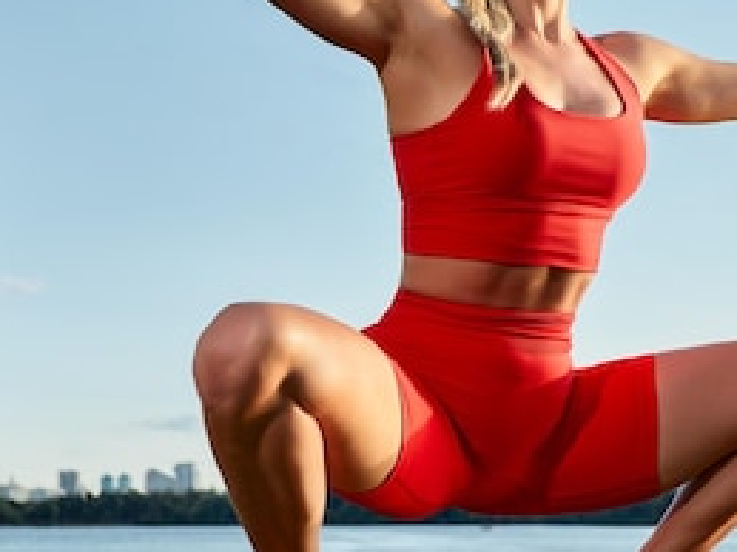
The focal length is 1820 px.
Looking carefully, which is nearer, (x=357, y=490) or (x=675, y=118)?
(x=357, y=490)

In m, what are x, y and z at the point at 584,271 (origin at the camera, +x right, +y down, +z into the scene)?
(0.55, -0.01, 4.65)

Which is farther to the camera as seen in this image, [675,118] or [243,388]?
[675,118]

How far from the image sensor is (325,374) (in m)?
4.05

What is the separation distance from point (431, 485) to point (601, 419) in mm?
490

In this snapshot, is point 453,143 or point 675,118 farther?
point 675,118

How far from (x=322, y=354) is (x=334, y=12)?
898 millimetres

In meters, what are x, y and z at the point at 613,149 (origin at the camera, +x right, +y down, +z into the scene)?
(0.62, -0.32, 4.58)

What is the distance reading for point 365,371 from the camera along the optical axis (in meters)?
4.20

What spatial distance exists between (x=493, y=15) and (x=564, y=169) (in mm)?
466

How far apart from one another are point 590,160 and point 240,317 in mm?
1050

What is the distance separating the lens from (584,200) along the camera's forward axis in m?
4.55

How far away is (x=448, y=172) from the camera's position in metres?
4.45

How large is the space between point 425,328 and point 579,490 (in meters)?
0.61

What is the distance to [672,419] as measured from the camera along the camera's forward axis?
468cm

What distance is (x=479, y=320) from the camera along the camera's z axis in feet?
14.7

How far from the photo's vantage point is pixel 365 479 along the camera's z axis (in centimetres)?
434

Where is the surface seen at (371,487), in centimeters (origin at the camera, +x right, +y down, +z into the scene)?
(1, 50, 439)

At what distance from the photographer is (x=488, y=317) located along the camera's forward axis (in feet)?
14.8

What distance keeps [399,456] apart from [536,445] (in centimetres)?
40

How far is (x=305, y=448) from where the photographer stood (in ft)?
13.4
